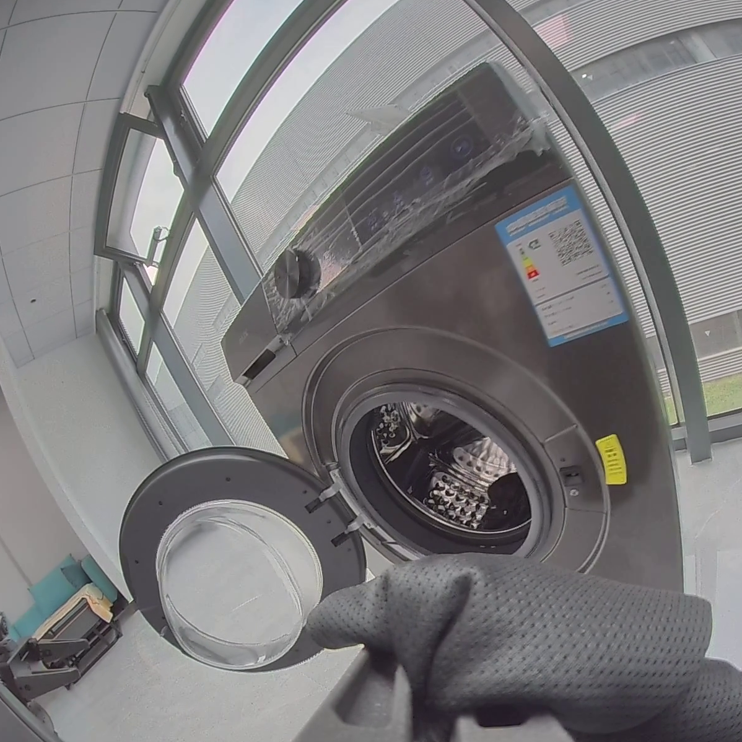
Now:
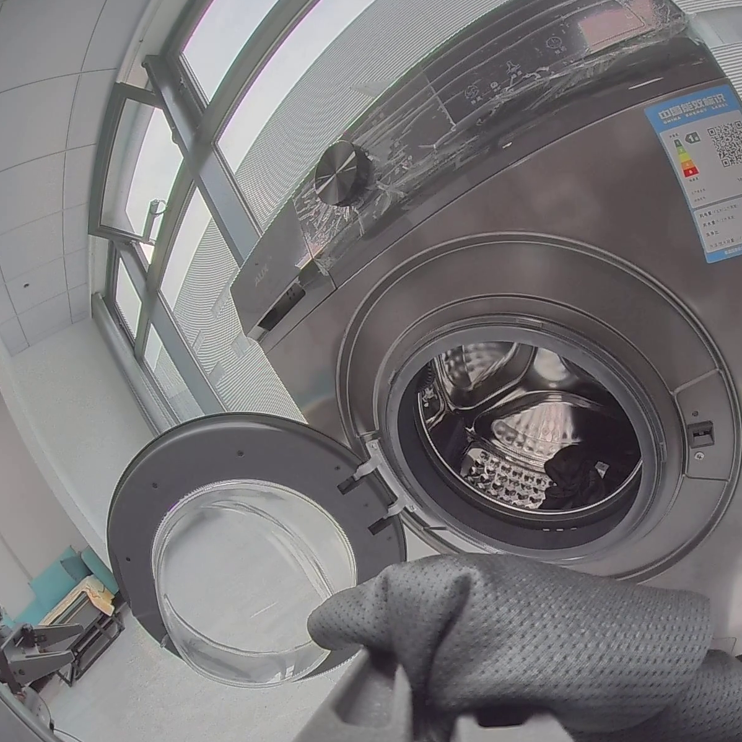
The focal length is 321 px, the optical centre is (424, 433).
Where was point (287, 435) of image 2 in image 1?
[264, 465]
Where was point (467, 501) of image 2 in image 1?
[416, 520]
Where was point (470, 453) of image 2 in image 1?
[434, 476]
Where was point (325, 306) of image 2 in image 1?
[291, 367]
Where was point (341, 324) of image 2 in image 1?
[303, 381]
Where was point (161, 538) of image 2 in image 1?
[164, 546]
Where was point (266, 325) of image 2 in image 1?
[248, 375]
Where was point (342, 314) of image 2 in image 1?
[303, 374]
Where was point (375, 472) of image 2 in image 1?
[338, 495]
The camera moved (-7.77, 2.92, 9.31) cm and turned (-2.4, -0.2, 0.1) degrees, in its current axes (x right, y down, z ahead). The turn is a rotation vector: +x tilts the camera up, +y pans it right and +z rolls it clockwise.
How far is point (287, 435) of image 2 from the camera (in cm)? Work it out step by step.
In image 1: (264, 465)
Lens distortion: too large to triangulate
Depth ≈ 38.8 cm
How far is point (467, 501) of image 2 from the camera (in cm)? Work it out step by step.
In image 1: (416, 520)
Lens distortion: small
Corrected for the turn = (416, 520) rotated by (2.4, 0.2, -0.1) degrees = (417, 506)
Parallax in x = 417 - 467 = -50 px
Pixels from centre = 417 - 424 = -7 px
Depth = (focal length · move right - pixels from centre · move ahead) / parallax = (321 · (-7.77) - (-7) · 9.31) / (-50) = (-2494.17 - (-65.17)) / (-50) = -2429 / (-50) = 48.6 cm
